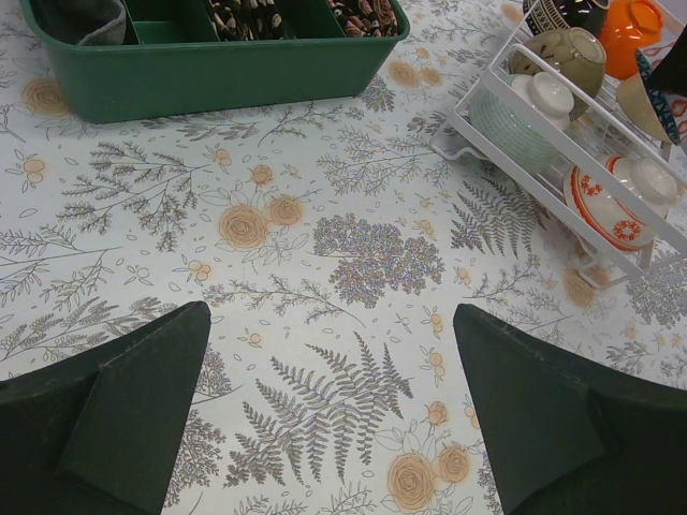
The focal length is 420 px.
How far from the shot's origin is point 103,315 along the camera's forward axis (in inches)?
11.18

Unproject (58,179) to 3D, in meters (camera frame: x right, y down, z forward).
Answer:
(-0.205, -0.061, 0.308)

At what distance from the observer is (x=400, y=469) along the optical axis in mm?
315

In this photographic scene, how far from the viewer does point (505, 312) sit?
0.409 meters

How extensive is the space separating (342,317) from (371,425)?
3.40 inches

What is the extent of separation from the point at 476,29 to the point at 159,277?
549 millimetres

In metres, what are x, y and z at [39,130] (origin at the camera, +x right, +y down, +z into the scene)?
(-0.226, -0.100, 0.317)

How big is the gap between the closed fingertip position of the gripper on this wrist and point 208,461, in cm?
18.6

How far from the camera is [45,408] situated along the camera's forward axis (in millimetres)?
67

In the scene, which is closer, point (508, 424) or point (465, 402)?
point (508, 424)

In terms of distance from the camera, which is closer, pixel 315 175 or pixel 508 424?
pixel 508 424

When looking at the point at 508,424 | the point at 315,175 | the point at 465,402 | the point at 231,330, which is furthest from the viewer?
the point at 315,175

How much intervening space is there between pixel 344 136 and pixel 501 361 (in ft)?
1.148

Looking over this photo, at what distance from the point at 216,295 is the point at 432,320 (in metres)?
0.187

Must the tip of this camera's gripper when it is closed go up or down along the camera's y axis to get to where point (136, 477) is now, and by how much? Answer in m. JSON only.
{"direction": "down", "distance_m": 0.033}

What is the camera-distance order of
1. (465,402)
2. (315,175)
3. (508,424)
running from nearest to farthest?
(508,424), (465,402), (315,175)

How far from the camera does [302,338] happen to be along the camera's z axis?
0.327 m

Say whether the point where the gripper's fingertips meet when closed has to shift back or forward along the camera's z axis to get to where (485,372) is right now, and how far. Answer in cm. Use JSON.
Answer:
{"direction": "back", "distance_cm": 2.9}

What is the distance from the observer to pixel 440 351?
14.44 inches

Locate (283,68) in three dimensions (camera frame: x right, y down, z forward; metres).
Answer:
(-0.043, -0.165, 0.357)

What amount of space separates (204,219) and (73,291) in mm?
105

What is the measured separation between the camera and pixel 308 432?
30.2cm

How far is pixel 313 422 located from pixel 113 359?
0.781 ft

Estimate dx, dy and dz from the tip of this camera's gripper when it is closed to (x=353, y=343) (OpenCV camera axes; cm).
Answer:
(1.6, 4.9, 19.1)

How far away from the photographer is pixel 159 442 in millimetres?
109

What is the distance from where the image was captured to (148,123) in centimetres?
35.1

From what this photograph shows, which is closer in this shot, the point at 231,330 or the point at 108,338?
the point at 108,338
